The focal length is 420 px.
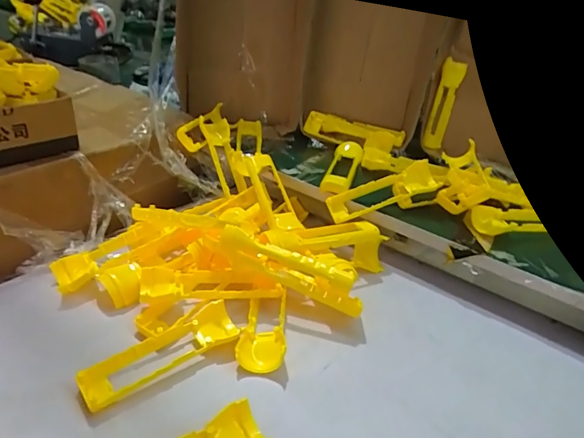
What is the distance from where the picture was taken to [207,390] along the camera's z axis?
421 millimetres

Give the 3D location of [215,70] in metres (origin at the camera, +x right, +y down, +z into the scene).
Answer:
(-0.166, -0.321, 0.911)

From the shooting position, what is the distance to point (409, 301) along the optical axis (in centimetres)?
56.0

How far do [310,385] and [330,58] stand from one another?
595 mm

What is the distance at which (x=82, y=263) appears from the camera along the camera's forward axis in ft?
1.711

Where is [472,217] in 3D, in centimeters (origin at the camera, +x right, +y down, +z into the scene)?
(26.0, -0.3, 60.6)

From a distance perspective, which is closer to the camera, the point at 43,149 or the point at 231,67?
the point at 43,149

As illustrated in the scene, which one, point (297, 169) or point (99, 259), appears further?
point (297, 169)

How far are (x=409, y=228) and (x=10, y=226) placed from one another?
1.688 ft

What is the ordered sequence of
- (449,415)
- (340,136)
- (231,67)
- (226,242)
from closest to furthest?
(449,415)
(226,242)
(340,136)
(231,67)

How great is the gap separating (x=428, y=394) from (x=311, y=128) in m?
0.536

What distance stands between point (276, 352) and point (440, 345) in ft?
0.650

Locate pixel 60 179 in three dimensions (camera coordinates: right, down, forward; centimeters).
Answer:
(-29.9, -5.0, 54.5)

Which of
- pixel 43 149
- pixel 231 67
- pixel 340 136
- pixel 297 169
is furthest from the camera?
pixel 231 67

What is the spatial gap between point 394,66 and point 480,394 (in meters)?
0.686

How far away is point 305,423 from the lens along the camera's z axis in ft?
1.309

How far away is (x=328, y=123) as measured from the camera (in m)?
0.832

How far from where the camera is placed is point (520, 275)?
527 mm

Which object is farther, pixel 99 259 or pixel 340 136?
pixel 340 136

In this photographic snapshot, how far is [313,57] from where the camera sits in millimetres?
780

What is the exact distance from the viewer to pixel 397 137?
0.776m

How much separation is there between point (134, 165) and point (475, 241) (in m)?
0.503

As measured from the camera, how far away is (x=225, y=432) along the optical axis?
1.190 ft
